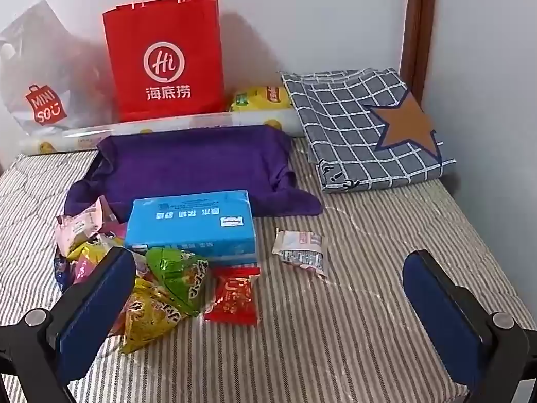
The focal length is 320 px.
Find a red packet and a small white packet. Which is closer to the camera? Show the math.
Red packet: at (232, 297), depth ≈ 31.8 cm
Small white packet: at (299, 248), depth ≈ 37.9 cm
Compare the depths: 31.8 < 37.9
Answer: red packet
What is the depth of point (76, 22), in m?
0.598
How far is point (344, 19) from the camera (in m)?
0.679
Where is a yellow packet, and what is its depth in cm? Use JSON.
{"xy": [145, 317], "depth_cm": 27.7}
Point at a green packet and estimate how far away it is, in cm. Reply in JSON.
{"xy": [178, 276], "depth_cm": 29.8}
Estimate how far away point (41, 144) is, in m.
0.564
